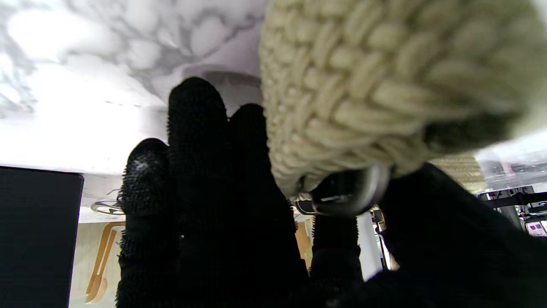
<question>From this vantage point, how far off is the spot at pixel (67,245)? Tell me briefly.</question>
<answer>Depth: 5.2 in.</answer>
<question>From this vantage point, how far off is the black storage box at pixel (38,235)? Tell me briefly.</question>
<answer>Depth: 4.9 in.</answer>
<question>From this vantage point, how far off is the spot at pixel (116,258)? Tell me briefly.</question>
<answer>Depth: 19.8 in.</answer>
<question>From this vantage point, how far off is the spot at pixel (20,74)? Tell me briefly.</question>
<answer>Depth: 2.4 in.</answer>
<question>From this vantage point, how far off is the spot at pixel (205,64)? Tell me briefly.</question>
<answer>Depth: 2.6 in.</answer>
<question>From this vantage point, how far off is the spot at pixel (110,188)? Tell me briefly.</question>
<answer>Depth: 7.5 in.</answer>
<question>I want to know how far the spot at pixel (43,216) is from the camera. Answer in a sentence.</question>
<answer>The depth is 5.1 in.</answer>
